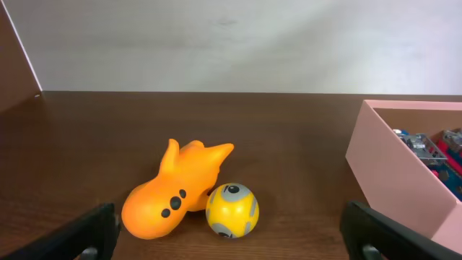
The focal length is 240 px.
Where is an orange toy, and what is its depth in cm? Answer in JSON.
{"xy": [173, 195], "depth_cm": 25.0}
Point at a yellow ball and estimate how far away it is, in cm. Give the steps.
Position in the image: (231, 209)
Endpoints: (228, 237), (236, 183)
Apparent size = sqrt((236 - 228)^2 + (237 - 183)^2) = 55 px
True size ≈ 5.5 cm
Depth = focal length * true size / apparent size = 240 * 5.5 / 55 = 24.0 cm
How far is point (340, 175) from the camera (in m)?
0.349
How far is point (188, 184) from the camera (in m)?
0.271
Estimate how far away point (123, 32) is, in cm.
55.4
